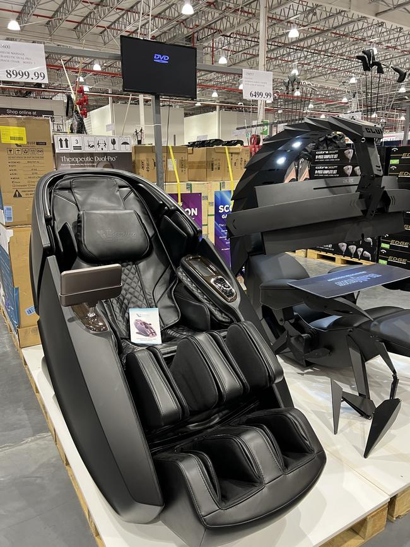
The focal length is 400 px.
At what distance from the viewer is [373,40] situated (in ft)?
34.9

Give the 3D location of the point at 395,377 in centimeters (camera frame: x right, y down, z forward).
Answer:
(99, 54, 207)

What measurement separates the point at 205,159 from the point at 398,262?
3.07 metres

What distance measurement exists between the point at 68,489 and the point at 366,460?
148cm

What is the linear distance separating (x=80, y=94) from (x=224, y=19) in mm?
7812

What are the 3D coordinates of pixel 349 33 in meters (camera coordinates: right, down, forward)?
(3.80, -6.30, 10.45)

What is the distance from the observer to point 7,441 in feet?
7.62

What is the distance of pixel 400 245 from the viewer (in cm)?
543

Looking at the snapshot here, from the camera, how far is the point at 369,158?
7.91ft

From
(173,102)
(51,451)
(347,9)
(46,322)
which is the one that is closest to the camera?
(46,322)

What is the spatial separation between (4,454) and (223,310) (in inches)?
57.7

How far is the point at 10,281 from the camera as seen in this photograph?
319 cm

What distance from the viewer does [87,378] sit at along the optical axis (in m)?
1.48

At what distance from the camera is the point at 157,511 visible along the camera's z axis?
1.31 meters

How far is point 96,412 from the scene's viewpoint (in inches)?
55.9

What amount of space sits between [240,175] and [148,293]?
8.99 ft

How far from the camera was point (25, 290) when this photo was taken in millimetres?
3131

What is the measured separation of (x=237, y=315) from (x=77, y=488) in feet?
3.63

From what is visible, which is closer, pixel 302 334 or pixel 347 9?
pixel 302 334

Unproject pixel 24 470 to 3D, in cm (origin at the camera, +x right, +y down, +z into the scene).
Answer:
(-95, 104, 209)

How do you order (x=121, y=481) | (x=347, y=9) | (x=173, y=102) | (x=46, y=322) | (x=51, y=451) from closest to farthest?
(x=121, y=481)
(x=46, y=322)
(x=51, y=451)
(x=347, y=9)
(x=173, y=102)

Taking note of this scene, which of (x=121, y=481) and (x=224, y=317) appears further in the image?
(x=224, y=317)

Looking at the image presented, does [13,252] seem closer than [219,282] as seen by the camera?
No
